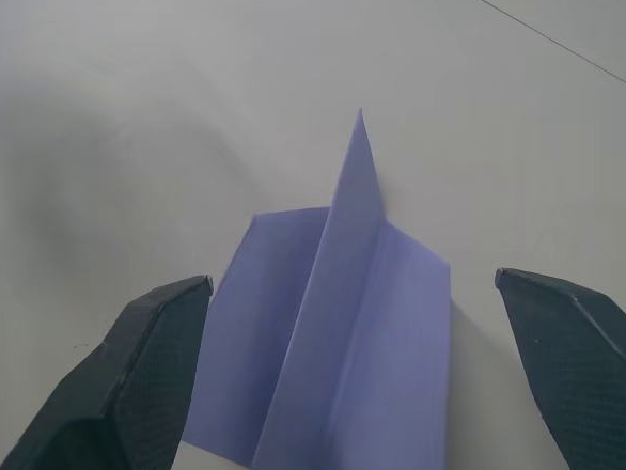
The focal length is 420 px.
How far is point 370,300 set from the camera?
0.454 feet

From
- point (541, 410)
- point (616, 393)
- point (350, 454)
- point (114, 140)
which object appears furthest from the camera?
point (114, 140)

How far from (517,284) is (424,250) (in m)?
0.070

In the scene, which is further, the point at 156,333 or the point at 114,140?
the point at 114,140

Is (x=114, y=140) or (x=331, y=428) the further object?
(x=114, y=140)

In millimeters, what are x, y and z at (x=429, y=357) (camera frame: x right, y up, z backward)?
(36, -38, -127)

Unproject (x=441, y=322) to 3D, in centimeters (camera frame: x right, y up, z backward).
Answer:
(4.3, -2.9, -13.8)

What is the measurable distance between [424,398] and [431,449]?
0.044ft

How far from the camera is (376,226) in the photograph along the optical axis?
0.151 meters

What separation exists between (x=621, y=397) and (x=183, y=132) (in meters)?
0.231

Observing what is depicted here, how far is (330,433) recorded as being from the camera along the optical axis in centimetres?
11.4

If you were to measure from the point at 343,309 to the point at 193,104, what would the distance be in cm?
18.4

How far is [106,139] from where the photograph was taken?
0.243 m

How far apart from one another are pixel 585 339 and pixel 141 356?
74 mm

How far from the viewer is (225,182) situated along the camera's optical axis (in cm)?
21.3

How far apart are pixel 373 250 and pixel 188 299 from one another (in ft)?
0.251

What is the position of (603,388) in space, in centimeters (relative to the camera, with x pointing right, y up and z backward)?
(4.7, -2.5, -6.5)

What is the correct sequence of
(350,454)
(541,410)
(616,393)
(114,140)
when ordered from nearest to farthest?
(616,393) < (541,410) < (350,454) < (114,140)

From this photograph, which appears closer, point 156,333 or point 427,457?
point 156,333

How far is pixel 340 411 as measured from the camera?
0.384ft

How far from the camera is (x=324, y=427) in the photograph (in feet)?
0.372

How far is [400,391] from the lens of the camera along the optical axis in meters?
0.120

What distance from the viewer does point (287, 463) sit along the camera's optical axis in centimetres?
10.4
